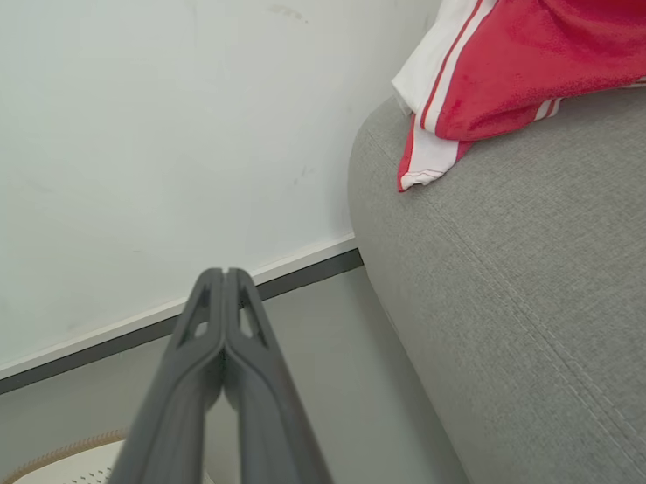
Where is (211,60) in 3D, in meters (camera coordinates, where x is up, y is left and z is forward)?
(0.239, 0.146, 0.545)

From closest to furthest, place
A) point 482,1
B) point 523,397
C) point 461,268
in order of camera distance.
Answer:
point 523,397, point 461,268, point 482,1

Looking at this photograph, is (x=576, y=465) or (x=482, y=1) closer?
(x=576, y=465)

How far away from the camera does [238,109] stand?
0.590 meters

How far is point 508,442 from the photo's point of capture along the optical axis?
10.15 inches

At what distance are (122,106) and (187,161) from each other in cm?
11.8

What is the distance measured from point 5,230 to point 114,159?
22.5 cm

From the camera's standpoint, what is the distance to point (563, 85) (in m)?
0.305

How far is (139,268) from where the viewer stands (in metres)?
0.696

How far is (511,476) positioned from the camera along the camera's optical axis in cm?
25.9

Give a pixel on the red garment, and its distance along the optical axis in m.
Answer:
(589, 20), 0.310 m

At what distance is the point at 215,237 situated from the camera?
70.0cm

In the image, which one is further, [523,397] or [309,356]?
[309,356]

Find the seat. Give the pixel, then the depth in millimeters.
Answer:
[589, 300], 241 millimeters

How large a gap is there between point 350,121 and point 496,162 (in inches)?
13.59

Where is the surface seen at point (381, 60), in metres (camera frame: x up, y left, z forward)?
(0.245, -0.075, 0.607)

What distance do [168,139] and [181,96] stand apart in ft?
0.212

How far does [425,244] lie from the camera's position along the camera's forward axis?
343 millimetres

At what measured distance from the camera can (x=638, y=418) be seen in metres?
0.203
